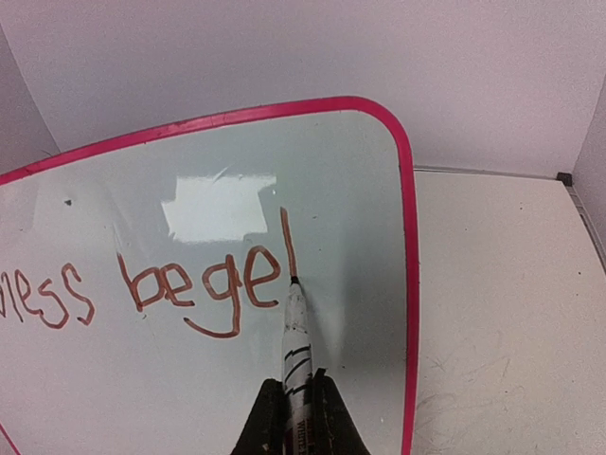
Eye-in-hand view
Looking at this photo, what's the depth of the spot at [191, 155] in inches? No need to be exact.
Answer:
Approximately 5 inches.
How much farther off is the spot at [98, 108] than the spot at [207, 347] in inches? No need to be exact.
Answer:
Approximately 17 inches.
The spot at [428, 279] is it farther from camera than the spot at [475, 100]? Yes or no?
Answer:
No.
camera to the spot at [331, 221] distance pls
Use inches. No need to be exact.
Answer:
Approximately 5 inches.
What depth would a depth sensor at the camera report for the spot at [363, 414] in inches? No need to be exact.
Answer:
Approximately 6 inches.
